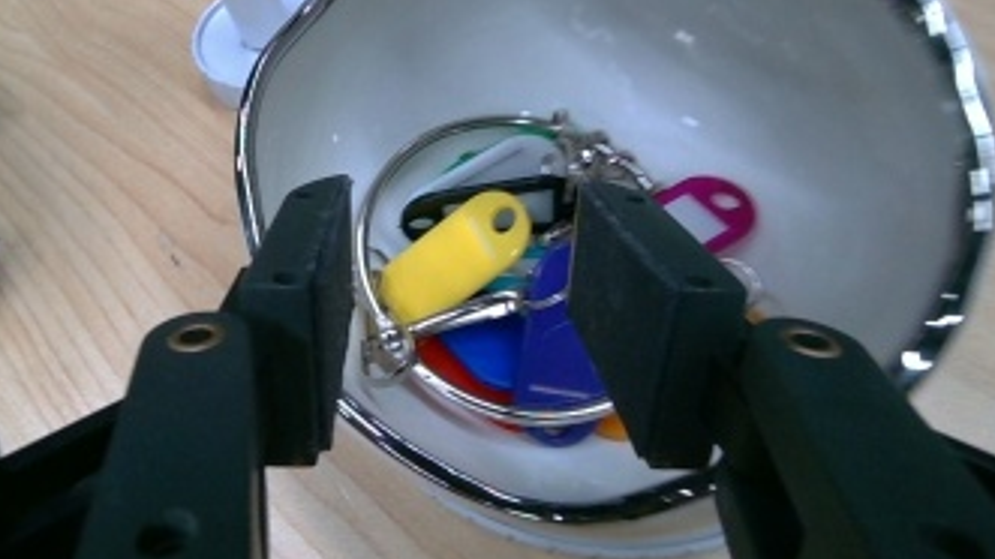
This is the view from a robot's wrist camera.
the yellow tag located at (455, 253) real-world length	4 centimeters
pink tag (x, y)	(716, 211)
blue tag position in the image	(542, 338)
